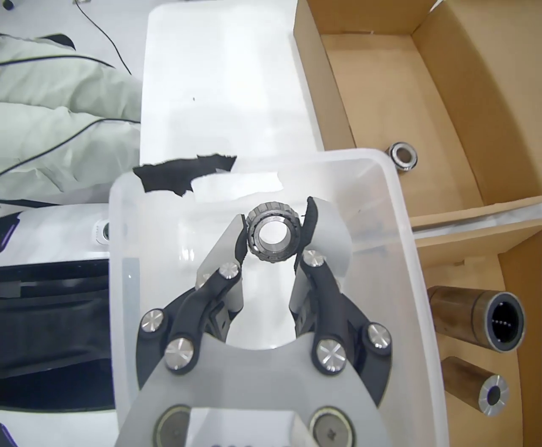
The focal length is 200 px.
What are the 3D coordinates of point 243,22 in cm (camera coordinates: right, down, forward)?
(-3.4, -29.3, 29.5)

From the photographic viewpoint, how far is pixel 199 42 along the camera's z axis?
283 millimetres

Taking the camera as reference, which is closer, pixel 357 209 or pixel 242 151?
pixel 357 209

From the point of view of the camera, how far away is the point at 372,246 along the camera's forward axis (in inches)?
6.47

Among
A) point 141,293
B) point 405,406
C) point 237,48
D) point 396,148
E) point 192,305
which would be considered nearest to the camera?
point 192,305

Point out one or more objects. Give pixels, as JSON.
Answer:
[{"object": "ribbed metal ring", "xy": [271, 254]}]

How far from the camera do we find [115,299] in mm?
115

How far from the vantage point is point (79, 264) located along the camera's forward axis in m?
0.420

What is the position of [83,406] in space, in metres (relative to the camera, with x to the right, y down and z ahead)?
(-0.366, 0.391, 0.351)

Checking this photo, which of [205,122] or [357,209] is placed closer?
[357,209]

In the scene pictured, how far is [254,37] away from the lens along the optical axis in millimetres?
289

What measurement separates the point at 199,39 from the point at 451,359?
516 millimetres

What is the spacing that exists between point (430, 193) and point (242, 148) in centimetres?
24.0

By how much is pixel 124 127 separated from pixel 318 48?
411 mm

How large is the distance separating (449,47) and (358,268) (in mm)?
337

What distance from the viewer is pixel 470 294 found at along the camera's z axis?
16.7 cm

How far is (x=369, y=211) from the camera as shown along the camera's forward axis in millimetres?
164

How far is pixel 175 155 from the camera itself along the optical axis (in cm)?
24.2
